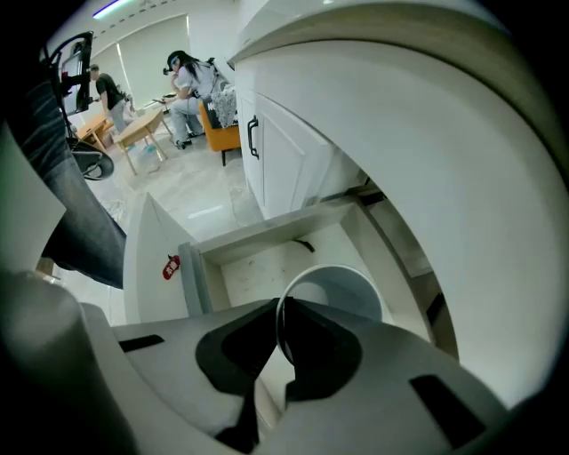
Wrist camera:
Prompt: The drawer at pixel [234, 263] — depth?
(a) 18.1 cm
(b) 35.6 cm
Response: a

Prompt: Estimate the camera's range to the white cabinet door at pixel [283, 152].
(a) 89.5 cm
(b) 21.7 cm
(c) 34.8 cm
(d) 55.8 cm
Response: b

Prompt: From this vantage point, how far off is pixel [290, 138]?
(a) 17.7 cm
(b) 29.7 cm
Response: a

Prompt: How far is pixel [261, 136] from me, looking through this camera?
(a) 15.4 cm
(b) 29.7 cm
(c) 7.9 cm
(d) 57.6 cm
Response: b

Prompt: From the camera's point of view, which is nearer: pixel [222, 183] or pixel [244, 230]?
(a) pixel [222, 183]
(b) pixel [244, 230]
Response: b

